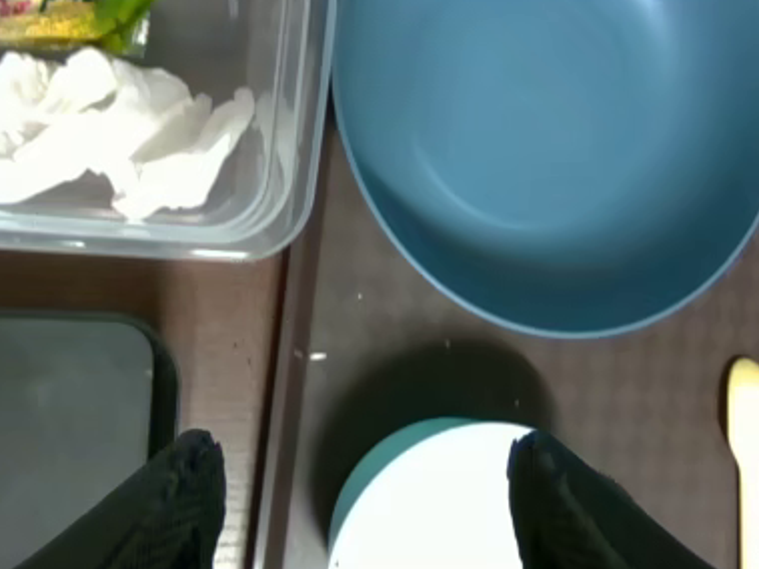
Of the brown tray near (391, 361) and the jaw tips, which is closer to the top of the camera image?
The brown tray near (391, 361).
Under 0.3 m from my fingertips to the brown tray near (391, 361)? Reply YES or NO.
YES.
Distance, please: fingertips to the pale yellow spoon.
0.314 m.
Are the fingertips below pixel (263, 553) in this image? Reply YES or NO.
NO.
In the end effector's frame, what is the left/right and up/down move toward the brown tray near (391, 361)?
Right: 0.013 m, then down: 0.102 m.
